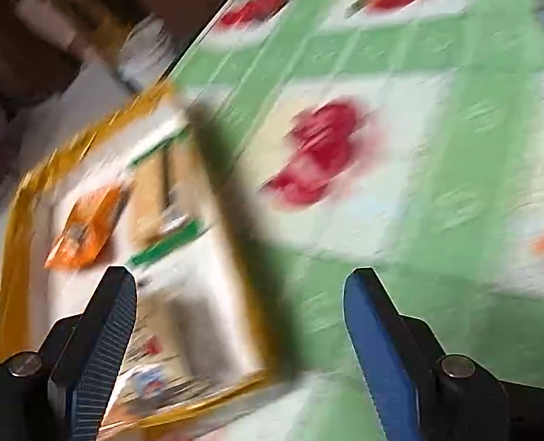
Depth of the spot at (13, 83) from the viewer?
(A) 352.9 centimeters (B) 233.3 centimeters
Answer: A
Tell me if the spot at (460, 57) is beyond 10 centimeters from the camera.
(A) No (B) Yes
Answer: B
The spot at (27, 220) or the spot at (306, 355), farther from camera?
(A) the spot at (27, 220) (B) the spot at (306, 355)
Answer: A
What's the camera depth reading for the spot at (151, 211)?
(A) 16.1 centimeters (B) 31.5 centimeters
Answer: B
